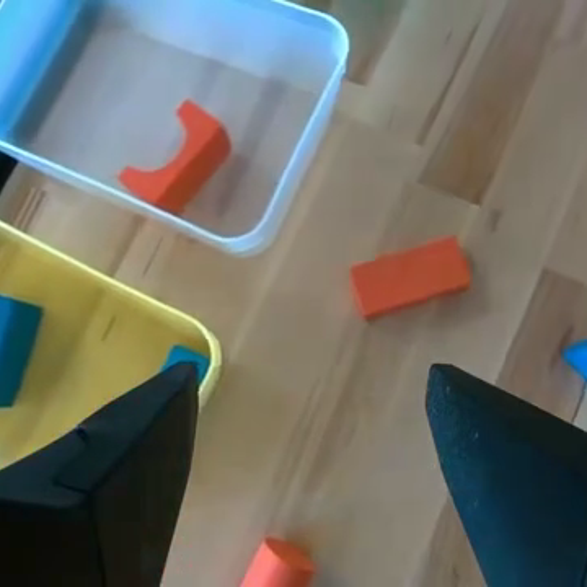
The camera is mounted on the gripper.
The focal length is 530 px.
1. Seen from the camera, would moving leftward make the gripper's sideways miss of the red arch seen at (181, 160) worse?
no
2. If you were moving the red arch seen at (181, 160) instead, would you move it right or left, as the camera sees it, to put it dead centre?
right
